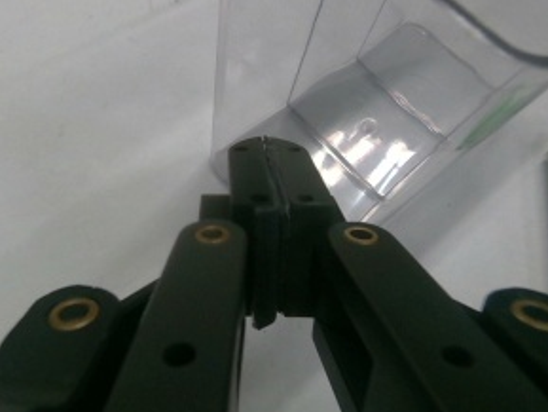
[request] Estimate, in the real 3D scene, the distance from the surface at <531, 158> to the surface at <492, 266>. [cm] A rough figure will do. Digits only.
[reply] 5
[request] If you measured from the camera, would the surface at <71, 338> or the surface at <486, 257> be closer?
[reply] surface at <71, 338>
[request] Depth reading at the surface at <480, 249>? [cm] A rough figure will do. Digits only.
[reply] 16
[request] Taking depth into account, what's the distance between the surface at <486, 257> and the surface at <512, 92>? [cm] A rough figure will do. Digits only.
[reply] 8
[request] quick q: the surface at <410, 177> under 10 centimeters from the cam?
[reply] no
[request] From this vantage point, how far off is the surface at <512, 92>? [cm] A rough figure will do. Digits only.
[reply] 19
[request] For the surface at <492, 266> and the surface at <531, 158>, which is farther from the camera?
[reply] surface at <531, 158>
